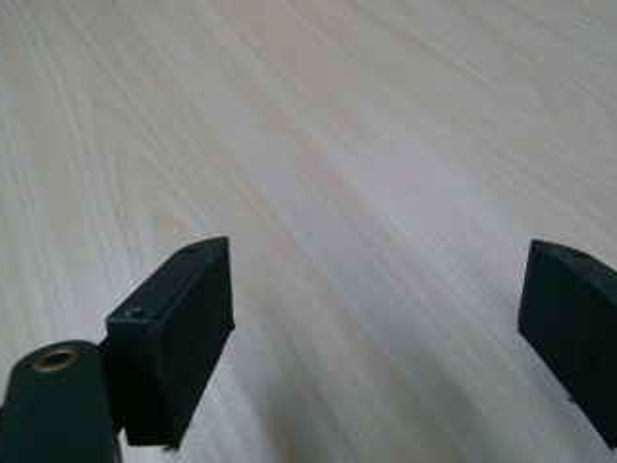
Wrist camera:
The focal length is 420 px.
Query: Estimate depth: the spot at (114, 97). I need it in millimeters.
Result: 203 millimeters.
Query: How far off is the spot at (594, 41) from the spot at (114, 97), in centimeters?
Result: 23.9 centimeters.
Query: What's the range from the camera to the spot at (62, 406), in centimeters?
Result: 5.4 centimeters.
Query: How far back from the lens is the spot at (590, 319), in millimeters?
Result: 71 millimeters.
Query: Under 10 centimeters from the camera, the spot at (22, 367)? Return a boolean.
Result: True
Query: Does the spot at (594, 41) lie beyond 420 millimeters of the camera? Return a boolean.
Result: False
